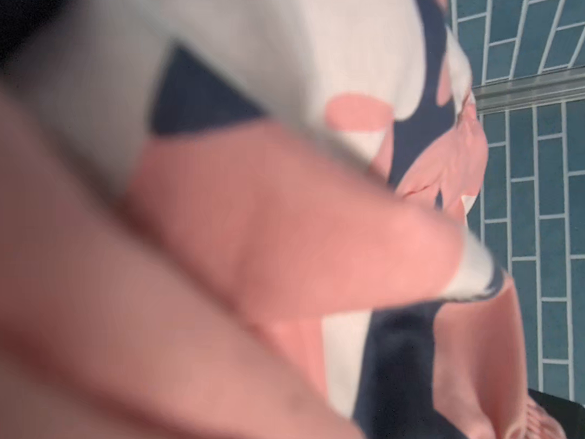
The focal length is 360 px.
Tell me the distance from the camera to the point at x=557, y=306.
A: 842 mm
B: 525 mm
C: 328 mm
B: 525 mm
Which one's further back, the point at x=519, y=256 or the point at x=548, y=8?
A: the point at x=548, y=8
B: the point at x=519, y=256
B: the point at x=519, y=256
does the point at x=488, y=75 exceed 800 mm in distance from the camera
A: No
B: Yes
A: No
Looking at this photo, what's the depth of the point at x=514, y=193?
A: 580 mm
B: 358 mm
A: 580 mm
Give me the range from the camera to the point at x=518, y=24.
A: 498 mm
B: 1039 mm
A: 498 mm
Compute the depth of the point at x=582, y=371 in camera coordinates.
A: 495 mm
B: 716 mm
A: 495 mm
